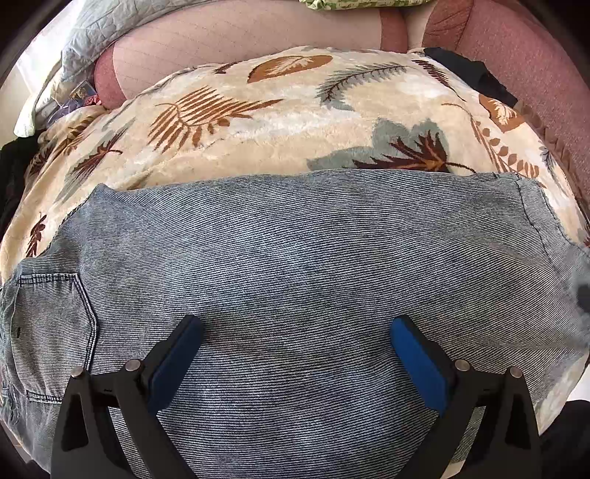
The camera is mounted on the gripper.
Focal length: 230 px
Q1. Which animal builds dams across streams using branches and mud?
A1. The beaver

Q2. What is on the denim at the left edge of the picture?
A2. A stitched pocket

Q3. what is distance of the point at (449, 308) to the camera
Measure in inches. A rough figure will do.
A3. 4 inches

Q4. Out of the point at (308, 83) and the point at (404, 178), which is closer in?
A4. the point at (404, 178)

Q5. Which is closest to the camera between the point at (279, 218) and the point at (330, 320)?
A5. the point at (330, 320)

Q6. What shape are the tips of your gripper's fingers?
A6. They are flat, narrow pads that look like slanted strips.

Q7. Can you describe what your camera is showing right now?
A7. My open gripper is over a piece of grey-blue denim clothing lying on a cream blanket printed with brown and grey-green leaves, with pink quilted fabric behind it.

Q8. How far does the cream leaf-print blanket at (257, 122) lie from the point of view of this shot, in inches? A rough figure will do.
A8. 7 inches

